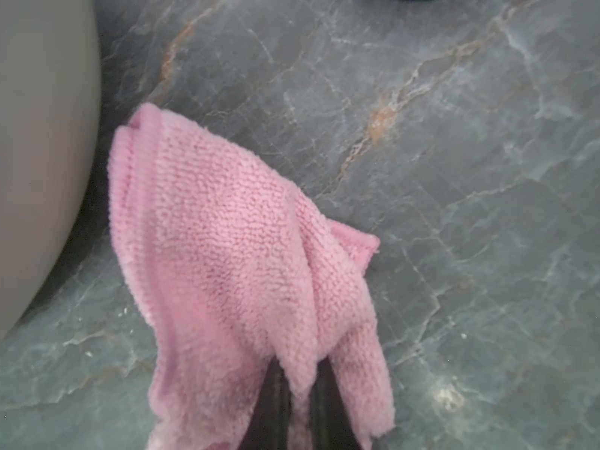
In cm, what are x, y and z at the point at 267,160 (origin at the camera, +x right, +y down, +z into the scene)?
(-1.5, -2.8, 11.9)

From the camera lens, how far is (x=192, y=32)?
0.433ft

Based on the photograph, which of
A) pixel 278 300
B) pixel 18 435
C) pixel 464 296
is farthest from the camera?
pixel 18 435

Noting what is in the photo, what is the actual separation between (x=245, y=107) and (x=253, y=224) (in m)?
0.066

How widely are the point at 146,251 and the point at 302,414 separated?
0.226 ft

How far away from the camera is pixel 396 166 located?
11.0 centimetres

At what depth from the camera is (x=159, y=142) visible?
0.265ft

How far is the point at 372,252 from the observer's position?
0.106 meters

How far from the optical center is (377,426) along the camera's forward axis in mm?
83

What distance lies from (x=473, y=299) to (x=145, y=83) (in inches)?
7.24

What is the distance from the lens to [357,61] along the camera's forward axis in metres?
0.116

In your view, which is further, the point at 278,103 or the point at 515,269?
the point at 278,103

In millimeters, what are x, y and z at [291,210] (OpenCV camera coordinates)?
(-3, -5, 89)

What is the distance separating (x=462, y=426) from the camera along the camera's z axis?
0.319 feet

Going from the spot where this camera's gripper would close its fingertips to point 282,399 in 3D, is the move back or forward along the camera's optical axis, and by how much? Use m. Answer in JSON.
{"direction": "back", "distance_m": 0.024}

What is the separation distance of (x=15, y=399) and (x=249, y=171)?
0.554 ft

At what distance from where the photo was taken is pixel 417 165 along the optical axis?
0.108m

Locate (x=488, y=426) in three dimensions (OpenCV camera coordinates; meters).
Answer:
(0.072, 0.072, 0.096)

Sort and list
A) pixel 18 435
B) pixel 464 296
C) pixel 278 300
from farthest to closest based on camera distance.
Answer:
pixel 18 435, pixel 464 296, pixel 278 300

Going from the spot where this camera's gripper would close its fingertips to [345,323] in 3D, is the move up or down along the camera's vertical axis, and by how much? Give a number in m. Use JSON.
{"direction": "up", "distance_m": 0.020}

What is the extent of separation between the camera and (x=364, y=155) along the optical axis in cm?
11.2

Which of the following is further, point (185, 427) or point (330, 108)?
point (330, 108)

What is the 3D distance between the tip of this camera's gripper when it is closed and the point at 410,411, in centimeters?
4.8

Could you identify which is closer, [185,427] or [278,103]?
[185,427]

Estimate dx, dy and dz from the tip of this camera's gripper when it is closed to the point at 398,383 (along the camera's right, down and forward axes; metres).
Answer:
(0.039, 0.010, 0.007)

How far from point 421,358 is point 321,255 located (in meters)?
0.059
